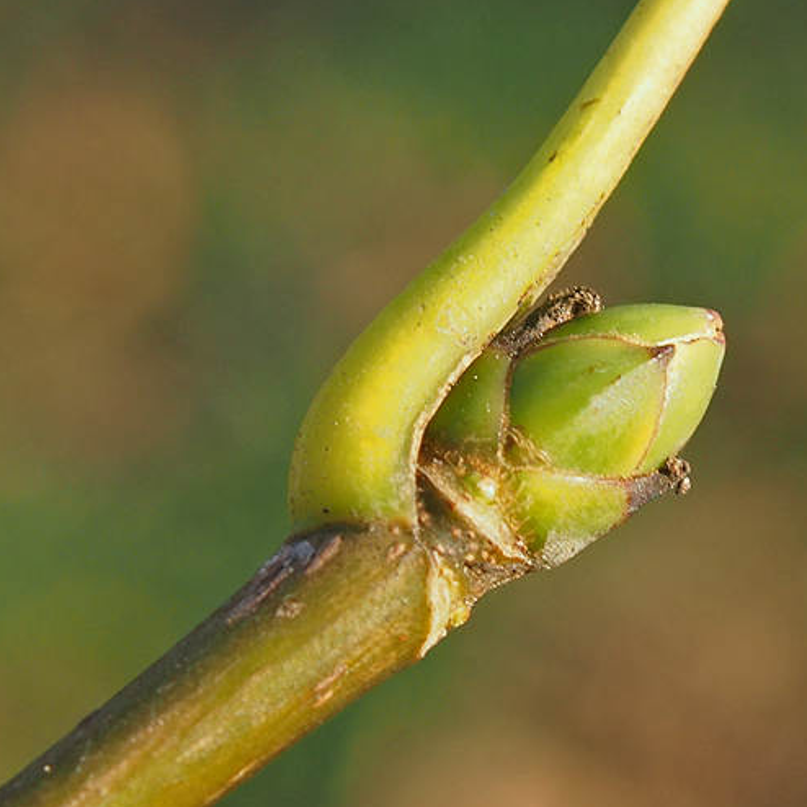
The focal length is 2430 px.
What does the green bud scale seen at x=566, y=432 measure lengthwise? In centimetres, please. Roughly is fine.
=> approx. 1 centimetre
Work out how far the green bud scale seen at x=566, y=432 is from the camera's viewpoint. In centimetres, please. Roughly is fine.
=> approx. 7 centimetres
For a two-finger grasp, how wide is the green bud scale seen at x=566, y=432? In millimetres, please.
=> approx. 6 millimetres
